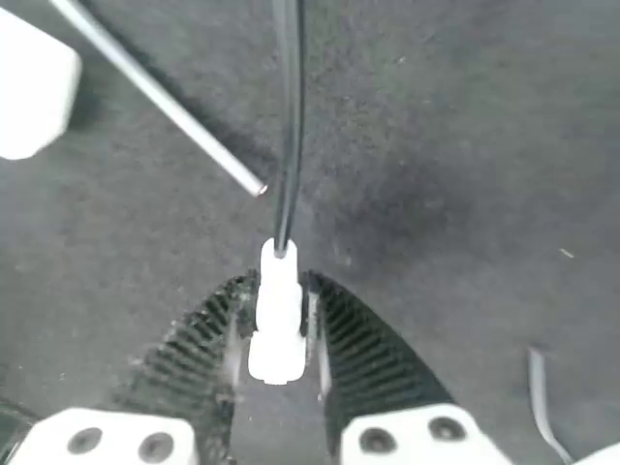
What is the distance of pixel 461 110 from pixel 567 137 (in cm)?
3.0

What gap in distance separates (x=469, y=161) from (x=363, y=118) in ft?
0.109

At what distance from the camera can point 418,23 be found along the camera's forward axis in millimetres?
106

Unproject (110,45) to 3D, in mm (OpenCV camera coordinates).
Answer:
(-51, -48, 117)

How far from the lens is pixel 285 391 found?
0.212 meters

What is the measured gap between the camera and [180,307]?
184mm

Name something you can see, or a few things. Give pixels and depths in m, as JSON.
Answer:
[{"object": "white plug", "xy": [278, 325], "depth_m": 0.122}, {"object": "blurred white block", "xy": [27, 86], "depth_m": 0.115}]

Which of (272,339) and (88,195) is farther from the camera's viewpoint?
(88,195)

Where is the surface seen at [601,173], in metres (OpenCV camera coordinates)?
(0.084, -0.015, 0.125)

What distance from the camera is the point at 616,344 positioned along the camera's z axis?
16.7 cm

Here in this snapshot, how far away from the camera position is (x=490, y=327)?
169 mm

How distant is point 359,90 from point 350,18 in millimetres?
18

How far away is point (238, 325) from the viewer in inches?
4.34

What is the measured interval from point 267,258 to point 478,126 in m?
0.069

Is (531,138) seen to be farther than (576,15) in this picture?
Yes

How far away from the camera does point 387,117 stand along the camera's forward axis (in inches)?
4.79

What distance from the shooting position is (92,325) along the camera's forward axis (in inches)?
7.84

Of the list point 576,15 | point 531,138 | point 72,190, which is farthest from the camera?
point 72,190
